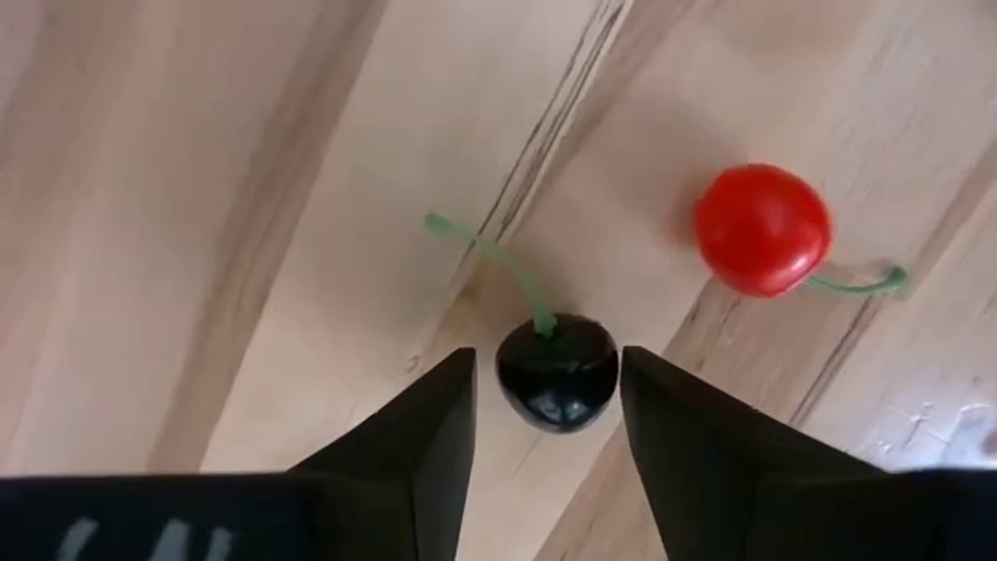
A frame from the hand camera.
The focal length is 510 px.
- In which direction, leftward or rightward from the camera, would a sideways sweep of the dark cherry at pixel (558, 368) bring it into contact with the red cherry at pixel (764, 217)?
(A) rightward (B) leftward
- A
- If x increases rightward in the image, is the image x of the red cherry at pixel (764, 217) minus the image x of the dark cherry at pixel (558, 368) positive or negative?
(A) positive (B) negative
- A
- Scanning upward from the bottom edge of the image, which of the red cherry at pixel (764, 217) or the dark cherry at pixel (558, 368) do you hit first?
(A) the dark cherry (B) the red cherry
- A
